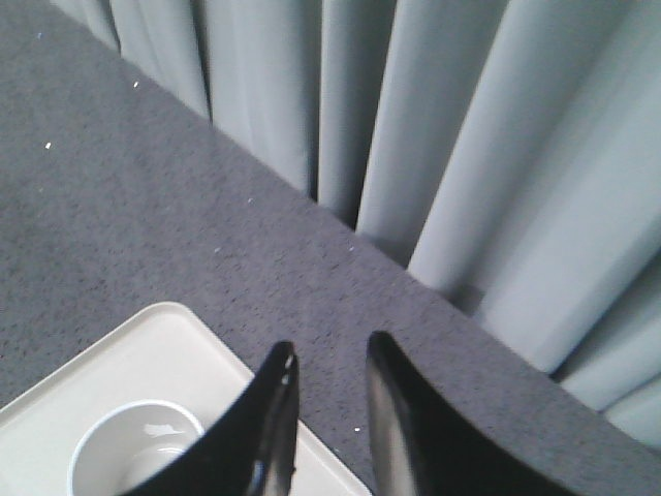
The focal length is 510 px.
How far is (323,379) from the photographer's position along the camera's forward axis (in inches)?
19.26

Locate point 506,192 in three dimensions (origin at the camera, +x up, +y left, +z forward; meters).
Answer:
(0.039, -0.160, 0.456)

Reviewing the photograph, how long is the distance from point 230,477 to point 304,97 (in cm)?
53.2

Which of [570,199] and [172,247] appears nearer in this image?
[570,199]

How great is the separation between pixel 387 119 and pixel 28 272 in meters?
0.410

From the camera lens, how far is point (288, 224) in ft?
2.010

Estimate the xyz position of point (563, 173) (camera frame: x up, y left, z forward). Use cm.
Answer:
(5.1, -19.0, 41.2)

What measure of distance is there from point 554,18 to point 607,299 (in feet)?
0.733

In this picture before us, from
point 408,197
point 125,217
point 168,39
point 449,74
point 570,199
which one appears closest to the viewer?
point 570,199

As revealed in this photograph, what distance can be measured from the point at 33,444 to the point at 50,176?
1.114 ft

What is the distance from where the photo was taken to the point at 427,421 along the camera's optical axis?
77mm

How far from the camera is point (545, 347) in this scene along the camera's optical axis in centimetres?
48.7

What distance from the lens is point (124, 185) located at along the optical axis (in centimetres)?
63.8

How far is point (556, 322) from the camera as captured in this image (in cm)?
45.7

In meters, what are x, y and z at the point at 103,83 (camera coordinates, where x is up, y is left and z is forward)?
(0.227, 0.333, 0.763)

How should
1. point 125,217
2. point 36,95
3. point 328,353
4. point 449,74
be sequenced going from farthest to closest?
1. point 36,95
2. point 125,217
3. point 328,353
4. point 449,74

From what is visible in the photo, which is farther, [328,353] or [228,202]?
[228,202]

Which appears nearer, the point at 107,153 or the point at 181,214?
the point at 181,214

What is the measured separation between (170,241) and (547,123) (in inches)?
16.11

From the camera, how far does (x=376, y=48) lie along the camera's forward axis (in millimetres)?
481

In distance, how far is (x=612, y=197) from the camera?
14.33 inches

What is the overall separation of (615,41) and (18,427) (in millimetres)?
552

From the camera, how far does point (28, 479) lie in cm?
41.7
